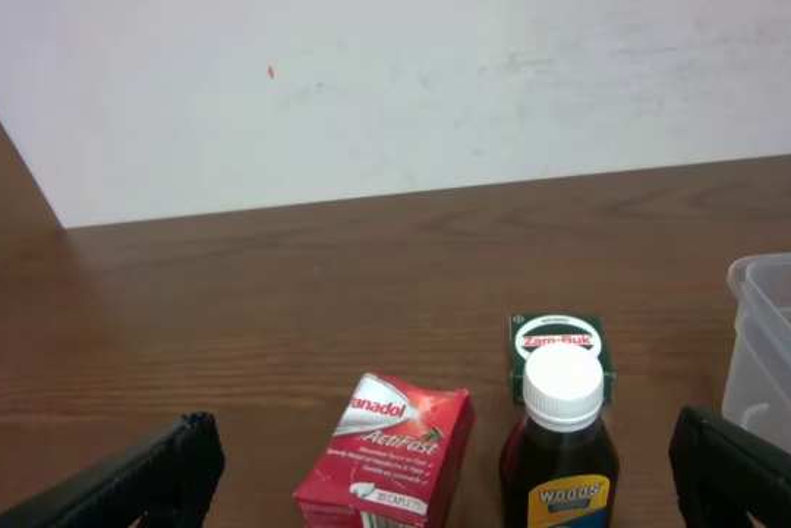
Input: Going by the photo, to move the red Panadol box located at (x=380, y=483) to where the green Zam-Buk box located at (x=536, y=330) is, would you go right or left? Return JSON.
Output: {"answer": "right"}
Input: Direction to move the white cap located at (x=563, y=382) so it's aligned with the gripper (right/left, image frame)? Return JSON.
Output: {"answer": "left"}
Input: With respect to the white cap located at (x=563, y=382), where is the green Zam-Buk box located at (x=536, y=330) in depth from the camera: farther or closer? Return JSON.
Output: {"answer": "farther"}
